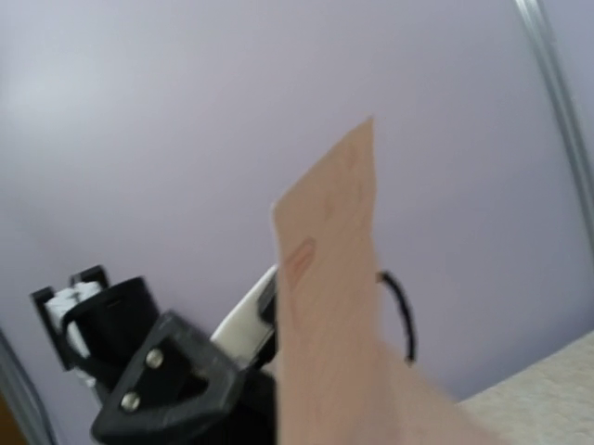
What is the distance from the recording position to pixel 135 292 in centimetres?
29.0

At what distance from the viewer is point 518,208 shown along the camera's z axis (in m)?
0.758

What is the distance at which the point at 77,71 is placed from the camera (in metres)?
0.653

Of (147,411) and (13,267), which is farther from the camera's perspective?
(13,267)

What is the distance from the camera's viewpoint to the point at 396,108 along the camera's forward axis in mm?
718

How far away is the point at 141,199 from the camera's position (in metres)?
0.682

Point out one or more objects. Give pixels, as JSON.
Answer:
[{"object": "paper", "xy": [334, 307]}]

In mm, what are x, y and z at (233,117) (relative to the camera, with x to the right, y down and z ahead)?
(-87, -156, 687)

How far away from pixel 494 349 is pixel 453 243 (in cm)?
21.0

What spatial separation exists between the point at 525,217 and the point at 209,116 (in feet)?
1.797

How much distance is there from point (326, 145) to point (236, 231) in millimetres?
187

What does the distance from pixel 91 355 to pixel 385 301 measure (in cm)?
53.9

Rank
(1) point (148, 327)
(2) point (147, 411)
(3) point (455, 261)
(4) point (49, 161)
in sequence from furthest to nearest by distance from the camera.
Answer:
(3) point (455, 261)
(4) point (49, 161)
(1) point (148, 327)
(2) point (147, 411)

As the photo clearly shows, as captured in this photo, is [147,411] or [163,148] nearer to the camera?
[147,411]

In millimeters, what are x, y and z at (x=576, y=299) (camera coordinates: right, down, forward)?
(523, 142, 787)

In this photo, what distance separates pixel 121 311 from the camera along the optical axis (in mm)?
280

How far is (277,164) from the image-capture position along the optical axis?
70.1cm

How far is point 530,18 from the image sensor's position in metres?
0.720
